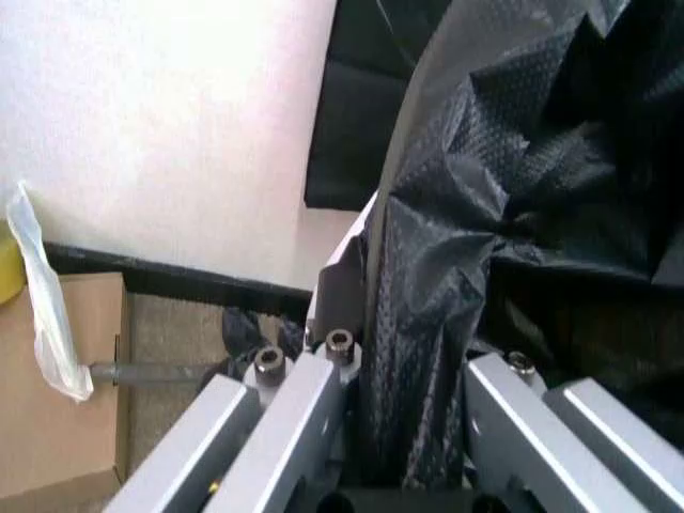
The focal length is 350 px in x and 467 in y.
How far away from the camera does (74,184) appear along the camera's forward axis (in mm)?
380

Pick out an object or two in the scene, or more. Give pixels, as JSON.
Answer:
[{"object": "garbage bag", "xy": [421, 321]}]

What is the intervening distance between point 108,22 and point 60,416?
284mm

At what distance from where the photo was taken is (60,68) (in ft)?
1.009

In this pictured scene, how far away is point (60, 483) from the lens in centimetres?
32.2

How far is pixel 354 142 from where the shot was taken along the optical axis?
334 millimetres

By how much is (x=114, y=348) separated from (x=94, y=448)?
85 mm

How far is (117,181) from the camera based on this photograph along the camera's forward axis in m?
0.383

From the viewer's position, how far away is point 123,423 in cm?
38.3

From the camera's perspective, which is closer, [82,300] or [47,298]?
[47,298]

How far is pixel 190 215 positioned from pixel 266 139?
0.133m

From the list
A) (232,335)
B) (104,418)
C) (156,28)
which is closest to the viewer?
(156,28)

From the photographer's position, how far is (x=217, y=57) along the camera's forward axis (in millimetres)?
312

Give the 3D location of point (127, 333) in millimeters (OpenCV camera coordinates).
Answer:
(-272, 72, 444)

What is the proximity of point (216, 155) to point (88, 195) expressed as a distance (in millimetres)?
156

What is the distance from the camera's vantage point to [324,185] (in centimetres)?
35.8

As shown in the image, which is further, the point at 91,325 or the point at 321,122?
the point at 91,325

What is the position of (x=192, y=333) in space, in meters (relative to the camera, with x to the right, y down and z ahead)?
(-0.209, 0.079, 0.494)
